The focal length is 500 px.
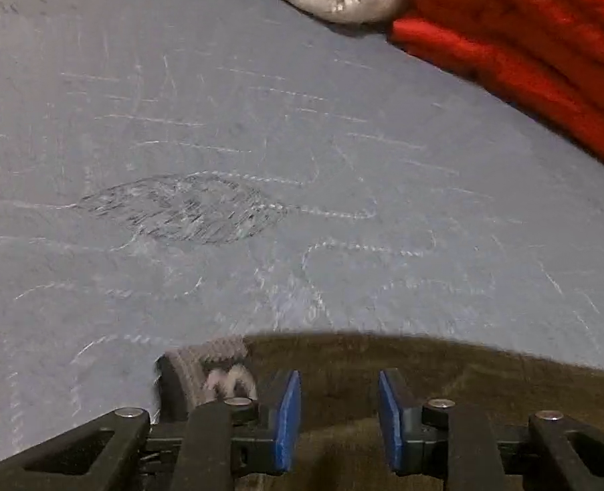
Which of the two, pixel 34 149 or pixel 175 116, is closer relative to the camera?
pixel 34 149

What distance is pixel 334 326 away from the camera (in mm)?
304

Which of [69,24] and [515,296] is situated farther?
[69,24]

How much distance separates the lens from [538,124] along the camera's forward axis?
0.653 metres

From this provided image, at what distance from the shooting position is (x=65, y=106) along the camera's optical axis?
39.3 centimetres

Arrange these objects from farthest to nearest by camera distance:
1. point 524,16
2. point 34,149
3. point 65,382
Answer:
point 524,16 → point 34,149 → point 65,382

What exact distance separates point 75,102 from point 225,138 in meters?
0.143

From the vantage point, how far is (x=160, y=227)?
324 millimetres

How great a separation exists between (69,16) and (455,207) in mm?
500

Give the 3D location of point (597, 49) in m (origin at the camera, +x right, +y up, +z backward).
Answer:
(0.385, 0.264, -0.537)

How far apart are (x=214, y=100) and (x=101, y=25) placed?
210 mm

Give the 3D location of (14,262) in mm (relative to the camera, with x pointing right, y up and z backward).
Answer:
(-178, -9, -270)

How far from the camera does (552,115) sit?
25.38 inches

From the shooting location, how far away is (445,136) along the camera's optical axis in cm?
53.1

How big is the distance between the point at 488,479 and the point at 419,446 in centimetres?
2.4

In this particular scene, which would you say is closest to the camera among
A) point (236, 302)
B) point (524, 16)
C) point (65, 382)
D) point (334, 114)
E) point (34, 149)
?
point (65, 382)

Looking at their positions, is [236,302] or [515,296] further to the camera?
[515,296]

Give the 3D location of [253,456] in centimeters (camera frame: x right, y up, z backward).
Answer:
(-1.0, -4.1, -9.1)

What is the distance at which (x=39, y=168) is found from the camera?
0.331m

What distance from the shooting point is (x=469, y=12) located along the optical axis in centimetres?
62.9

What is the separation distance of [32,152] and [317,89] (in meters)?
0.310

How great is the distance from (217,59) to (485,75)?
398 millimetres

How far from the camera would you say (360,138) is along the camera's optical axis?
47.4 cm
